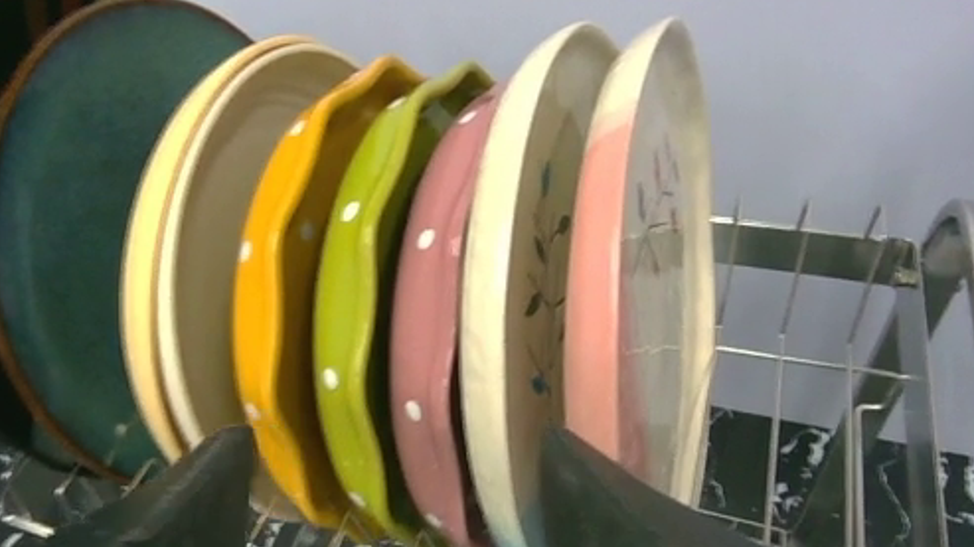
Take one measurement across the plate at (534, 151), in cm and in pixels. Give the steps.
Physical size ≈ 15.3 cm
Edge pixels: (495, 539), (554, 35)
Size in pixels = √((554 - 495)² + (539 - 35)²) = 507 px
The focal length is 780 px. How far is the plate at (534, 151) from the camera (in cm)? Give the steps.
Distance = focal length · physical size / size in pixels = 780 · 15.3 / 507 = 23.5 cm
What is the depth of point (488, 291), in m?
0.204
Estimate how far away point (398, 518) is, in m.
0.260
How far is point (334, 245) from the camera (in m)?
0.239
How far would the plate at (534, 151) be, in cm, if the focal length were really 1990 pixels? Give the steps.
Distance = focal length · physical size / size in pixels = 1990 · 15.3 / 507 = 60.1 cm
